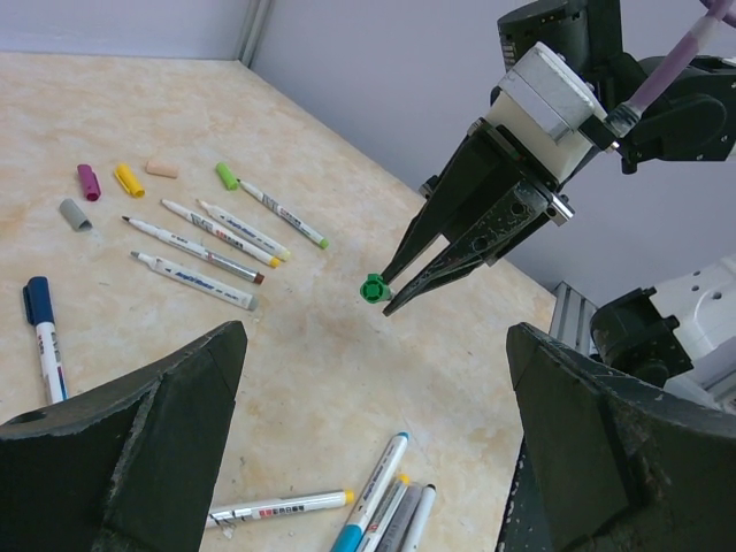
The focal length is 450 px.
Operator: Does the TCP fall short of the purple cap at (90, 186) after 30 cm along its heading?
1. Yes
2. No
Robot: 2
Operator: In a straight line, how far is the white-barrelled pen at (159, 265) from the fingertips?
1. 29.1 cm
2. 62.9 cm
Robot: 1
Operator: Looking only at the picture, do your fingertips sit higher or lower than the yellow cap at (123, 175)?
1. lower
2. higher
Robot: 1
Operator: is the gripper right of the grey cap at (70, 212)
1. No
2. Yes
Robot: 2
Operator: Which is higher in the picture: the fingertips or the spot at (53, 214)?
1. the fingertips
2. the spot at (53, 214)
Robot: 2
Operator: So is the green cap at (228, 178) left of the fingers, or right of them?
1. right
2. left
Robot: 2
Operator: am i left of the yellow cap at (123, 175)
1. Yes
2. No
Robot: 2
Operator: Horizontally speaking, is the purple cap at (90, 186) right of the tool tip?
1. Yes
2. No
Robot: 2
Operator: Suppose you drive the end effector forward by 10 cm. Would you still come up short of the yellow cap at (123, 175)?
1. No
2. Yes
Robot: 2
